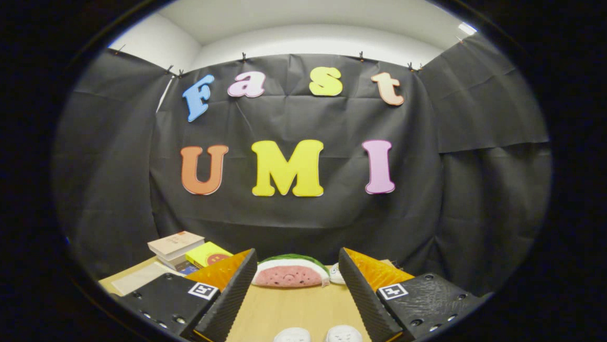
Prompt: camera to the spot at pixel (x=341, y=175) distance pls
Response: 0.827m.

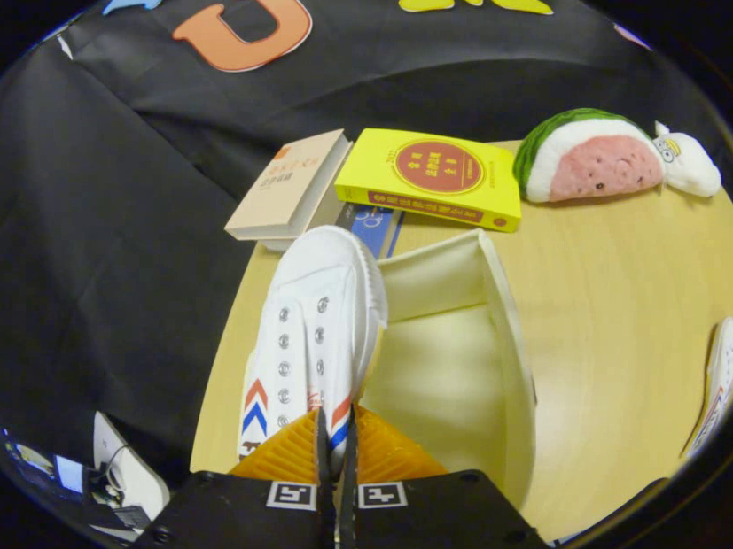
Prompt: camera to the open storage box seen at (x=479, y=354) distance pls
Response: 0.300m.

